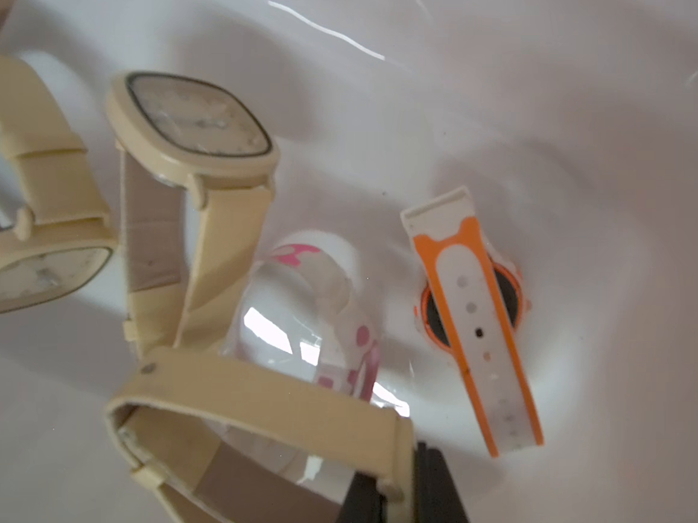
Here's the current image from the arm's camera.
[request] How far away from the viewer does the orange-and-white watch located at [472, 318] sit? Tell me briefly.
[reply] Depth: 0.104 meters.
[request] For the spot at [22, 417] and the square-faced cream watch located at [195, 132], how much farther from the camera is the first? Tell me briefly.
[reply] By about 0.051 meters.
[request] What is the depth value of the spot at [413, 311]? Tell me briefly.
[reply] Roughly 0.127 meters from the viewpoint.
